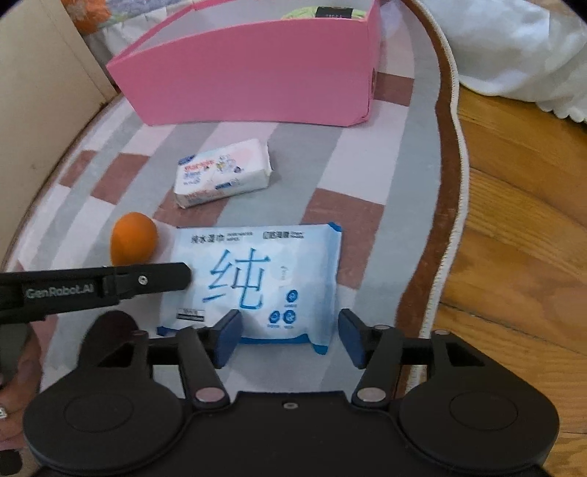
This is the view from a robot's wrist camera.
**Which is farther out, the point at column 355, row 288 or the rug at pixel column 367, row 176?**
the rug at pixel column 367, row 176

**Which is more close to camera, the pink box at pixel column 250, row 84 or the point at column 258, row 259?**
the point at column 258, row 259

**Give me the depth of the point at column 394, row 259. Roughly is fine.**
~17 cm

